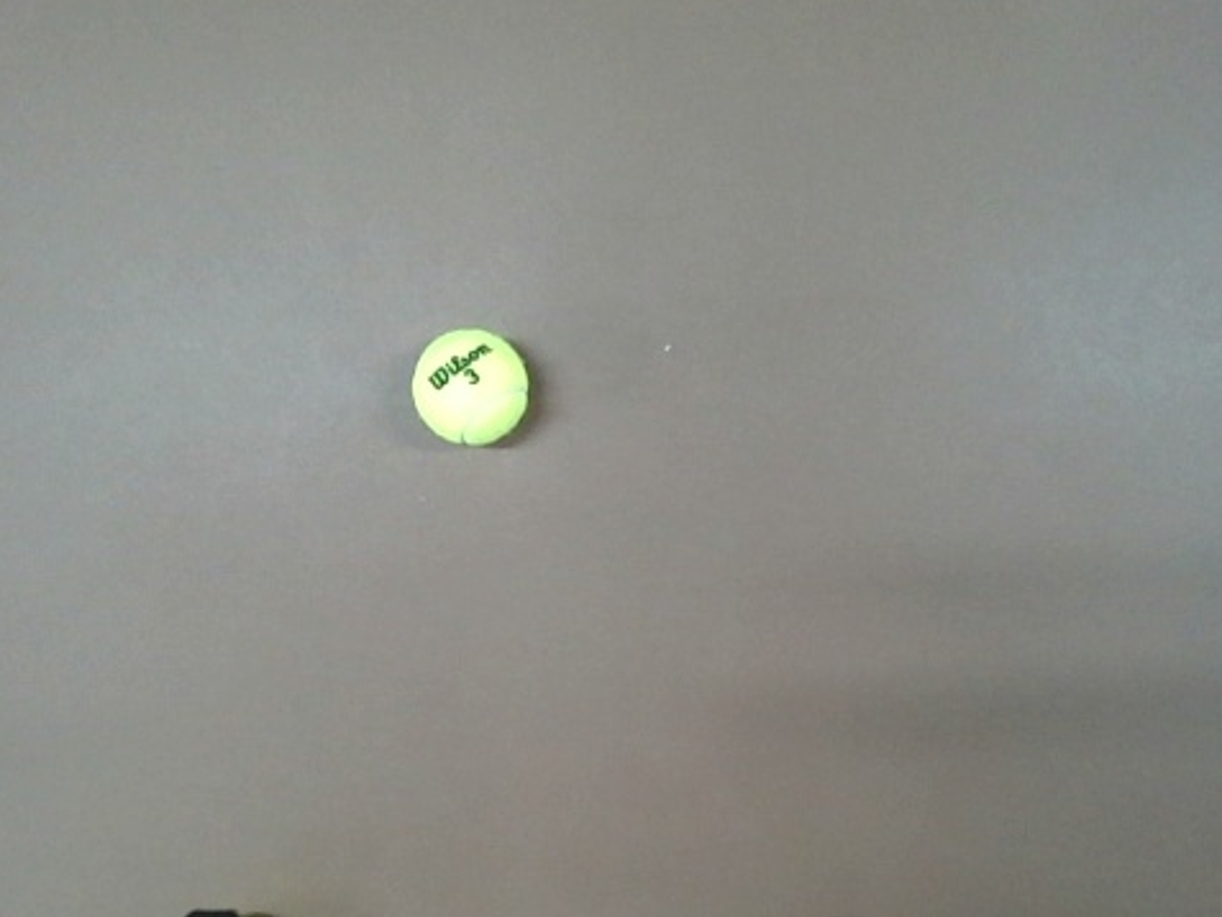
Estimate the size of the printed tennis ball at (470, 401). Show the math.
Actual span ~ 6.8 cm
Opposite edges: (470, 329), (470, 444)
Span in the image = 444 - 329 = 115 px
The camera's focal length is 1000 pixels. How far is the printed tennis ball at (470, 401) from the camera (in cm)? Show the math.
Depth = focal length * actual span / span in the image = 1000 * 6.8 / 115 = 59.1 cm
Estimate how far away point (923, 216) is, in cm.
60.9
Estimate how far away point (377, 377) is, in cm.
63.8
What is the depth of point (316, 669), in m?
0.669
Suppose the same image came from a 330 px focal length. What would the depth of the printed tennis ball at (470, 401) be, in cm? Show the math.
Depth = focal length * actual span / span in the image = 330 * 6.8 / 115 = 19.5 cm
